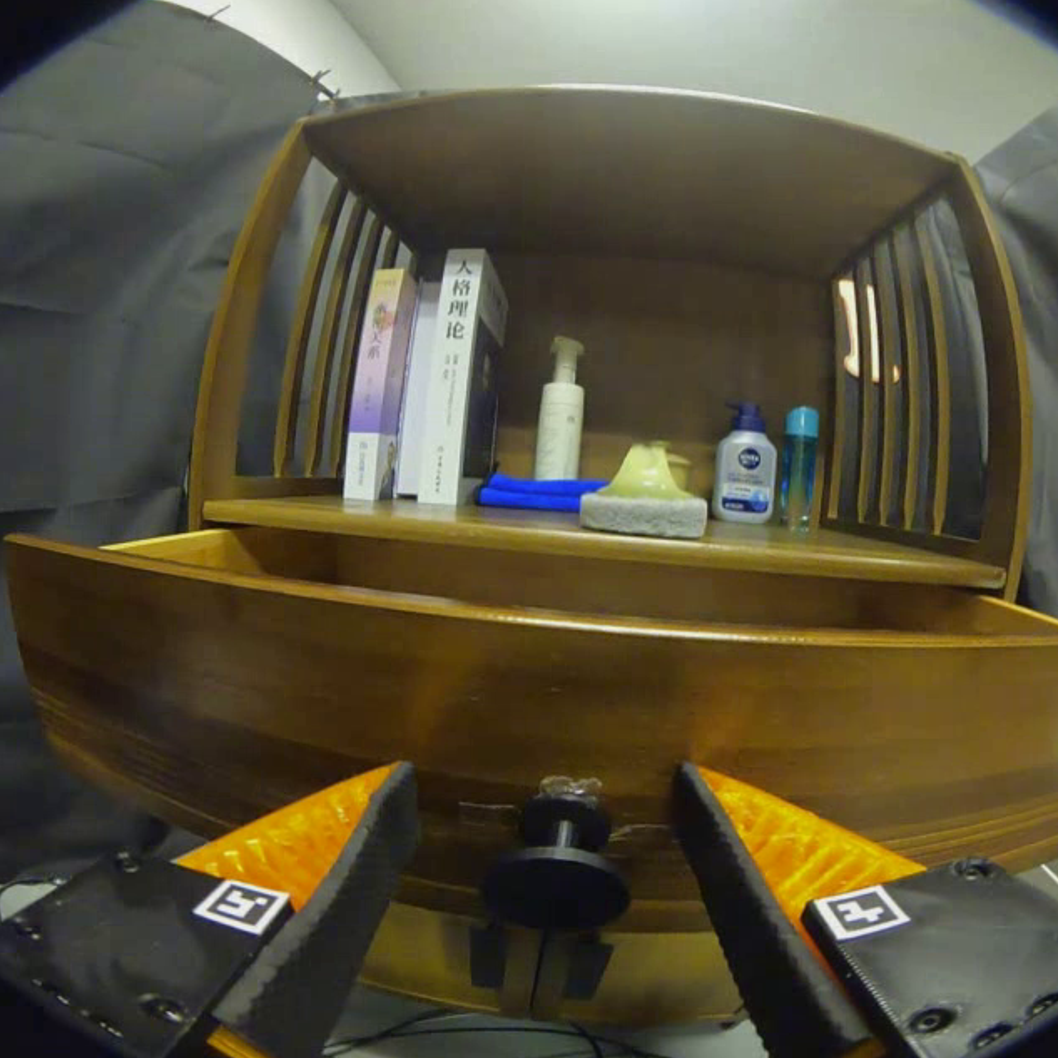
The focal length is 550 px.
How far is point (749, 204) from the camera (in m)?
0.415
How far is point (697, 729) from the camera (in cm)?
13.8
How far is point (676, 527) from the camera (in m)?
0.302
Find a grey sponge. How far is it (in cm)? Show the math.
Pixel: (629, 515)
Edge pixels: (580, 511), (706, 518)
Apparent size = √((706 − 580)² + (518 − 511)²) = 126 px
Real size ≈ 7.3 cm
Distance = focal length × real size / apparent size = 550 × 7.3 / 126 = 31.9 cm
